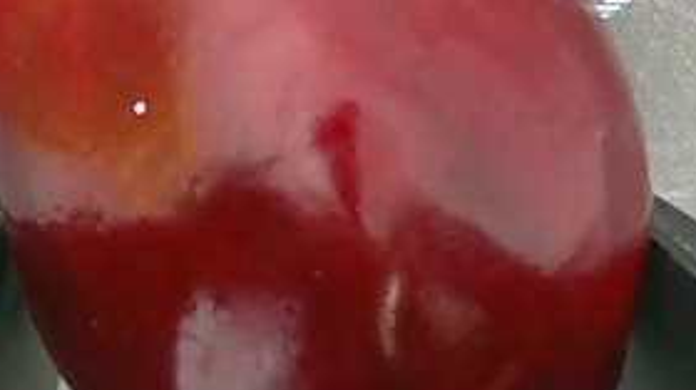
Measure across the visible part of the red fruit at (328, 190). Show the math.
Real size ≈ 7.3 cm
Edge pixels: (22, 286), (629, 96)
Size in pixels = sqrt((629 - 22)^2 + (286 - 96)^2) = 636 px
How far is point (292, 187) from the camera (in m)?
0.093
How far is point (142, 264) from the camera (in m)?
0.099
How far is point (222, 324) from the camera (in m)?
0.096
